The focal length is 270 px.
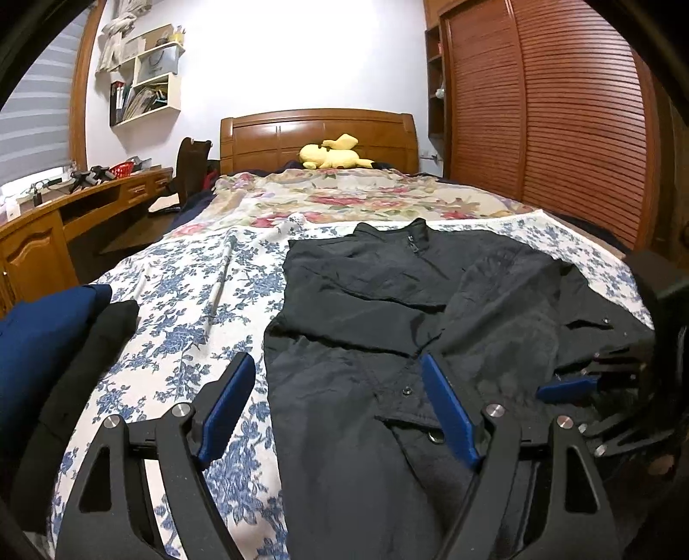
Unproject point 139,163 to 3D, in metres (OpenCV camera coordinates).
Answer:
(-1.355, -0.866, 1.280)

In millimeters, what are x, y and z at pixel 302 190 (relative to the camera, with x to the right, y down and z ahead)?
(-167, -470, 1183)

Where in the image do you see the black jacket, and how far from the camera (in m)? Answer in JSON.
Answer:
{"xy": [388, 301], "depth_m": 0.317}

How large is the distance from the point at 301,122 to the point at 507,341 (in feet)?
6.116

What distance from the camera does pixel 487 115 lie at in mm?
1026

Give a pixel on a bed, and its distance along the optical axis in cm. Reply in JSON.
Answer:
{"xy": [181, 275], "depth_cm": 40.2}

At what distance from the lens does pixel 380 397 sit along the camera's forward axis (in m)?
0.184

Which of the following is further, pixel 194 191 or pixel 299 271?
pixel 194 191

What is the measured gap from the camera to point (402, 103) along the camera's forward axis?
1651 mm

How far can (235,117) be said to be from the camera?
1.469 metres

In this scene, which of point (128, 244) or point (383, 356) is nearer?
point (383, 356)

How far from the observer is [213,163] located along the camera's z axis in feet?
4.662

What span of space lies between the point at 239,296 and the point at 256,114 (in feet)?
5.681

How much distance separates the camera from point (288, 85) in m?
1.456

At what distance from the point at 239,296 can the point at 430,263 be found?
1.016 ft

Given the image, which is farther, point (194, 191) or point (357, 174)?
point (357, 174)

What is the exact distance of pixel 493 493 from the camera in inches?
1.56

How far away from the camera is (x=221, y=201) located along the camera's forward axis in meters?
1.023

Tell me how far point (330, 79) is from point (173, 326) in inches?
78.39
